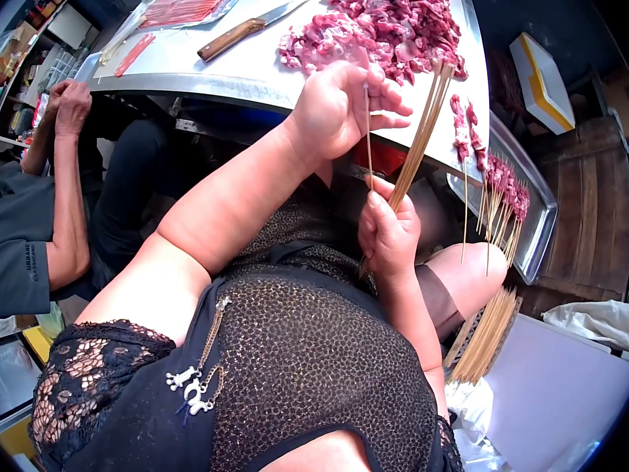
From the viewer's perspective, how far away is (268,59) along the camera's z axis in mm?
289

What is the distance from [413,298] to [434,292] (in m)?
0.115

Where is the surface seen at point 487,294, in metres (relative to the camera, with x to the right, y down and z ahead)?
(0.290, 0.098, 0.319)

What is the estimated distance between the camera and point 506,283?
584 mm

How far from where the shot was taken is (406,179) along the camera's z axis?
0.820 ft

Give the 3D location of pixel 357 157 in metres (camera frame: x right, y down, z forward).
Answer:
(0.127, -0.227, 0.668)

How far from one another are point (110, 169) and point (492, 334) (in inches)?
43.28

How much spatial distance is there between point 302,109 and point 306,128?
0.060 feet

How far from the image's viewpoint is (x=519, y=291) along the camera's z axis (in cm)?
63.0

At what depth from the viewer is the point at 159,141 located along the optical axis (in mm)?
350

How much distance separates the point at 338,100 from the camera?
7.52 inches

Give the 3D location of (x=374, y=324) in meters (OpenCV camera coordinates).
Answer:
(0.064, 0.093, 0.236)

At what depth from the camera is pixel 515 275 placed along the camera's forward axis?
59.9 centimetres

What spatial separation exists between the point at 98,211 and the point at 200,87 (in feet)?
1.175

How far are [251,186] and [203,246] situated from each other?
3.10 inches

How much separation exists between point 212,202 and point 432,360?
368 millimetres

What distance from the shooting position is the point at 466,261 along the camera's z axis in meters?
0.366

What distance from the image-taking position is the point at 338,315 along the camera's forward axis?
219 millimetres
